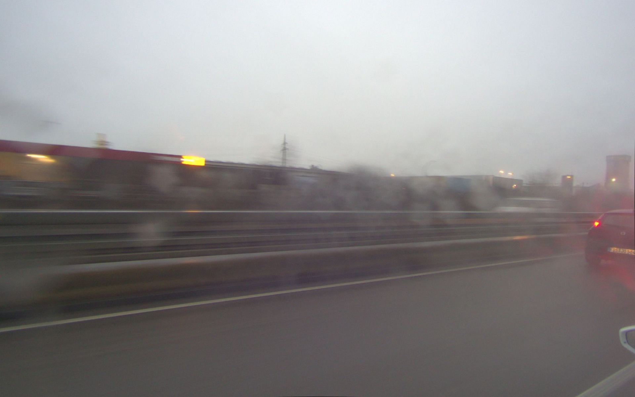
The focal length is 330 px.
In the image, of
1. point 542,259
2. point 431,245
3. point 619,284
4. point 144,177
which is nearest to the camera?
point 619,284

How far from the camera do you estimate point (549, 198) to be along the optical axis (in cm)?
2395

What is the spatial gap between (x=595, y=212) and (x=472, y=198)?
1086 inches

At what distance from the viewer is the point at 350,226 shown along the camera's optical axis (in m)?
8.07

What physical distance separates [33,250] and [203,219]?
228cm

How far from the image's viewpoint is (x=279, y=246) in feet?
20.4

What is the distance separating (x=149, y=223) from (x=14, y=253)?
1.67m

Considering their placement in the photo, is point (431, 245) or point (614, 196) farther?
point (431, 245)

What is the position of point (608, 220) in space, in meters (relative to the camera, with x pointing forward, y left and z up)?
(6.82, -6.03, -0.39)

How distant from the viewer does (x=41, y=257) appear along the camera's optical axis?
14.7 feet

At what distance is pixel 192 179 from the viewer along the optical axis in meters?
20.8

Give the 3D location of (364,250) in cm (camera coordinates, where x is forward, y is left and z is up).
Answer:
(865, -119, -128)

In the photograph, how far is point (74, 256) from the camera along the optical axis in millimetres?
4677

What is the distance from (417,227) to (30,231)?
758 centimetres

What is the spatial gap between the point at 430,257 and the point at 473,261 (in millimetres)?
1228

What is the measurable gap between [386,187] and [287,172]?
826 cm

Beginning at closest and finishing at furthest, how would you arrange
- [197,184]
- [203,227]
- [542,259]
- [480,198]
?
1. [203,227]
2. [542,259]
3. [197,184]
4. [480,198]

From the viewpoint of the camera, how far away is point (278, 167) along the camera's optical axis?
78.7 feet

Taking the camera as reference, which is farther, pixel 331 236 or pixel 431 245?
pixel 431 245

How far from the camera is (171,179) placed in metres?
19.2

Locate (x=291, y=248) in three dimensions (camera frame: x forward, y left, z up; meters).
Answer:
(6.37, 0.57, -0.89)

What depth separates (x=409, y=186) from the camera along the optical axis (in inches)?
1133

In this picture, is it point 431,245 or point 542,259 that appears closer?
point 542,259
